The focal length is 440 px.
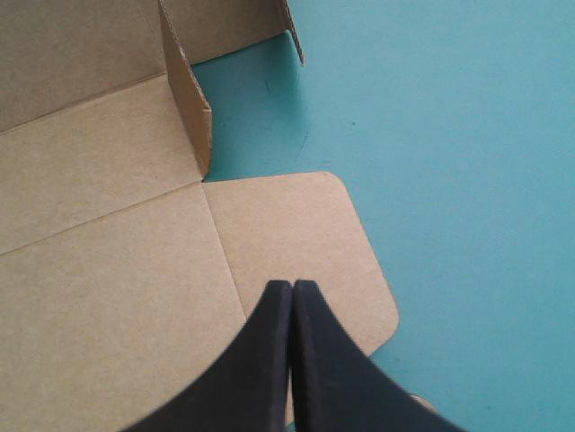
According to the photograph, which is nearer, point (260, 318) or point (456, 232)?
point (260, 318)

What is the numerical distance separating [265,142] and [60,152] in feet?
0.500

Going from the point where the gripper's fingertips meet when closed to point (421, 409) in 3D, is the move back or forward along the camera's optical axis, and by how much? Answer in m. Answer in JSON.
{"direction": "back", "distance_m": 0.056}

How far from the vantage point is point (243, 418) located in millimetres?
62

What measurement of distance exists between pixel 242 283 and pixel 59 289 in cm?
12.4

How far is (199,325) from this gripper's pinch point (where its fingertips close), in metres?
0.188

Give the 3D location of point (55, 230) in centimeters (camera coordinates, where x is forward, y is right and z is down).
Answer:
(31.6, -16.3, 2.5)

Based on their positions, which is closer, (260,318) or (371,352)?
(260,318)

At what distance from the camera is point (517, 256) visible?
0.996 feet

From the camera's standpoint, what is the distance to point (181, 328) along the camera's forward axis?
0.293 m

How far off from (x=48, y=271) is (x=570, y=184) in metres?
0.368

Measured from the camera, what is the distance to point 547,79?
342 mm

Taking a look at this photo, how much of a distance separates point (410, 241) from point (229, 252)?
0.413 feet

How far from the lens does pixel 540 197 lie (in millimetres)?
315

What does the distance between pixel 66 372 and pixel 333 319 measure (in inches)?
10.21

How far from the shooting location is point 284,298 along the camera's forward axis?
0.105 meters

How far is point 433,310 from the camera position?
0.970 feet

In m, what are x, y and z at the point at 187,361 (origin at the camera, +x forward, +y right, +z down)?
(0.286, -0.064, 0.106)

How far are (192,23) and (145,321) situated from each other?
8.94 inches

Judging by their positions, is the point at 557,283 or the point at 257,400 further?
the point at 557,283

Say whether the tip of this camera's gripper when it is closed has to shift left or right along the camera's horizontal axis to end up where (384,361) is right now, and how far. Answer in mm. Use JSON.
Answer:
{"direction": "right", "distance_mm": 62}

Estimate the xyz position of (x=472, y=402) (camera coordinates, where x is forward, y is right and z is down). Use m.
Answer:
(0.278, 0.115, 0.129)

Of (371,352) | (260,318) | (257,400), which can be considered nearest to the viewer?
(257,400)

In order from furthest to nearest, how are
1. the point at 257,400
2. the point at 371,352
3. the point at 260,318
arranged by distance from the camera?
the point at 371,352 → the point at 260,318 → the point at 257,400

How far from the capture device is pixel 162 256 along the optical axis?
0.307 meters

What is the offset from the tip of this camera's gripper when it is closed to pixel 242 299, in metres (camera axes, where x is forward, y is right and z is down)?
(0.174, -0.031, 0.037)

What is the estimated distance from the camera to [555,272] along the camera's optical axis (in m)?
0.299
